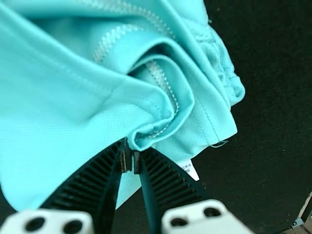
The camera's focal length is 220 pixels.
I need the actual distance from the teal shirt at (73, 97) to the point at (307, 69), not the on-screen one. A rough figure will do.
I get 157 millimeters.
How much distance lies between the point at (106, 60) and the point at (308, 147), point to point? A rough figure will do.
Roughly 193 millimeters in a straight line.
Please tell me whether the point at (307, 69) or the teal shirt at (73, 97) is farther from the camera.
The point at (307, 69).
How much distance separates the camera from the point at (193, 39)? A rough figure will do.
Estimated at 115 millimeters.
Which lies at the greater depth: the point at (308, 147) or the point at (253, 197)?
The point at (253, 197), it's more distant.
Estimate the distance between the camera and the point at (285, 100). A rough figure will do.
Approximately 168 millimeters.
